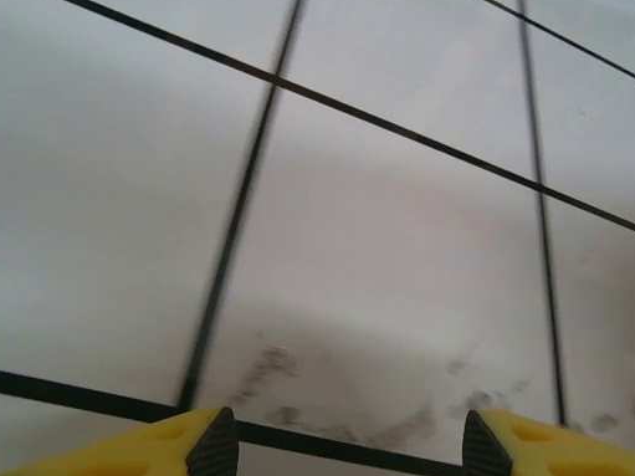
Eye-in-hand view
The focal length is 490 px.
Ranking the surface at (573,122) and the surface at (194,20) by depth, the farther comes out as the surface at (573,122).
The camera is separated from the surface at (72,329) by 100mm.
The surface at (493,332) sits 136mm from the camera.
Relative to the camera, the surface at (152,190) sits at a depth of 120mm.
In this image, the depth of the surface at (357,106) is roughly 158mm.
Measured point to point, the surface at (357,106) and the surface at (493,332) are 81mm apart.
